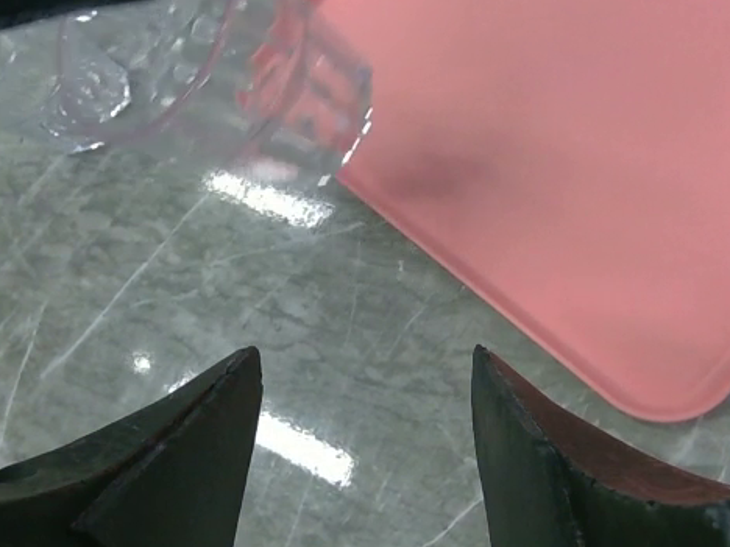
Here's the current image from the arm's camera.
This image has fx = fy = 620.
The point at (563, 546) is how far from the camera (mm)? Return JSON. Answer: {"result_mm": 68}
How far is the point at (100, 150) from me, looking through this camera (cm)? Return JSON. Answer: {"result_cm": 40.1}
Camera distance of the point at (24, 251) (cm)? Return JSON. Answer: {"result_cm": 40.6}
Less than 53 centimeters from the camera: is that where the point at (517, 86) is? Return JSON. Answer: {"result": true}
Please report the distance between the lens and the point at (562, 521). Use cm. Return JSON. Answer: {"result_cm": 6.9}
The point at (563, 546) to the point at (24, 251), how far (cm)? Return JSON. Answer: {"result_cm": 42.0}
